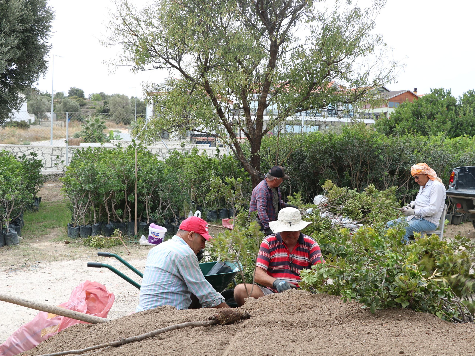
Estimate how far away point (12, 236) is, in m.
7.43
